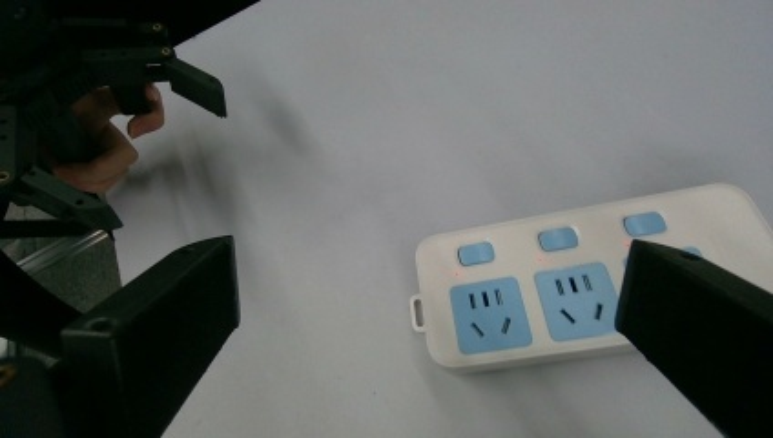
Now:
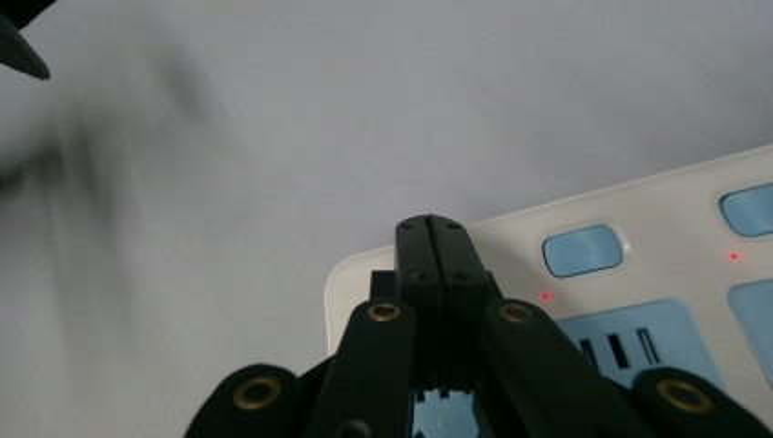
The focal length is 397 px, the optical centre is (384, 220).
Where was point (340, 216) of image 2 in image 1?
[408, 219]
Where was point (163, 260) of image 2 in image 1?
[277, 241]
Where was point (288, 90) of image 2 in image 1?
[369, 137]
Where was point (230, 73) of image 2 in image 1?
[323, 122]
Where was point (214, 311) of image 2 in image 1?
[319, 274]
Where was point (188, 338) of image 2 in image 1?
[301, 291]
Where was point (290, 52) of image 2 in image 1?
[369, 112]
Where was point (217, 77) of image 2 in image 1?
[313, 123]
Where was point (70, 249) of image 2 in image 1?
[196, 232]
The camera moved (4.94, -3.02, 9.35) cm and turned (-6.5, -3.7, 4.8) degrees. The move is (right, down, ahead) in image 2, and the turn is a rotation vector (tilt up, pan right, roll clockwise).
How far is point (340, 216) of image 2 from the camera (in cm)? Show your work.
In image 1: (408, 219)
Lens distortion: small
Corrected for the turn = (408, 219) rotated by (6.5, 3.7, -4.8) degrees = (432, 171)
Shift in x = 432 − 340 = 92 px
Pixels from centre = 432 − 384 = 48 px
Depth = (focal length × move right − pixels from centre × move ahead) / shift = (397 × 4.94 − 48 × 9.35) / 92 = (1961.18 − 448.8) / 92 = 1512.38 / 92 = 16.4 cm
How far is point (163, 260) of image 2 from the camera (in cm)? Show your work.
In image 1: (277, 241)
Lens distortion: small
Corrected for the turn = (277, 241) rotated by (6.5, 3.7, -4.8) degrees = (304, 204)
Shift in x = 304 − 163 = 141 px
Pixels from centre = 304 − 384 = -80 px
Depth = (focal length × move right − pixels from centre × move ahead) / shift = (397 × 4.94 − (-80) × 9.35) / 141 = (1961.18 − (-748)) / 141 = 2709.18 / 141 = 19.2 cm
